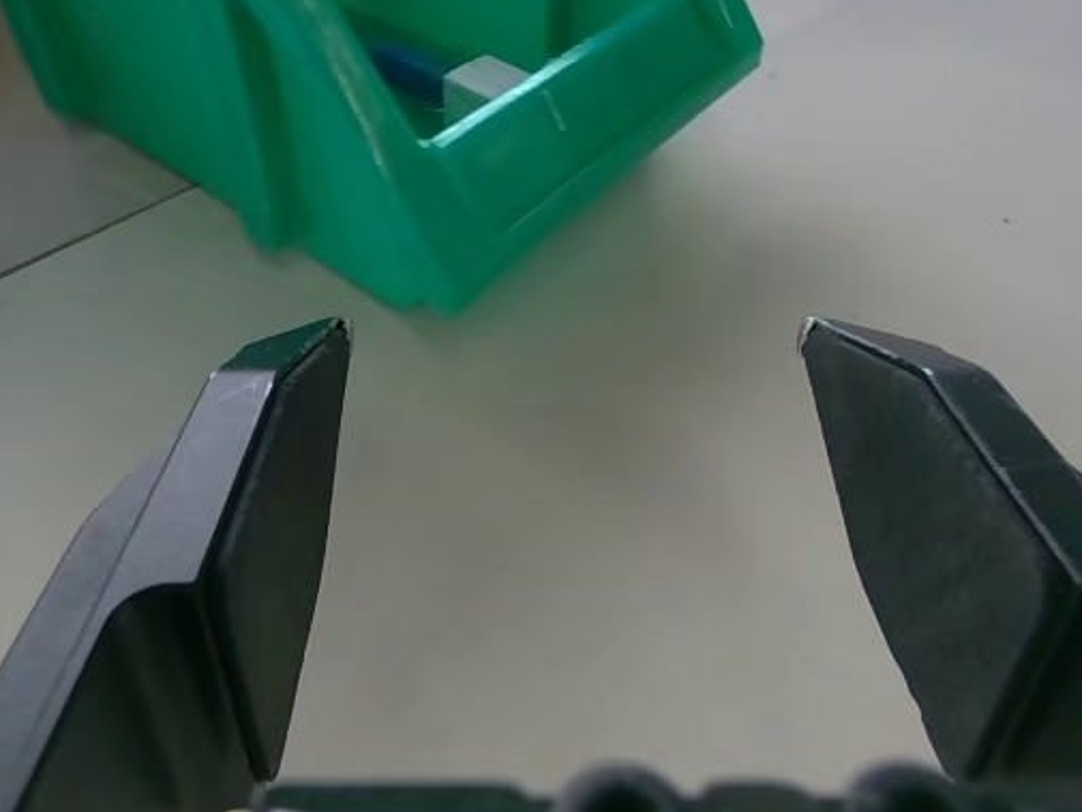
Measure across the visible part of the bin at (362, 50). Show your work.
Real size ~ 19.8 cm
Opposite edges: (20, 50), (761, 50)
Apparent size = 761 - 20 = 741 px
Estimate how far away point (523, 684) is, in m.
0.132
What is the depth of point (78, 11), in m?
0.208
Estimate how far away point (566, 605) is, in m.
0.143
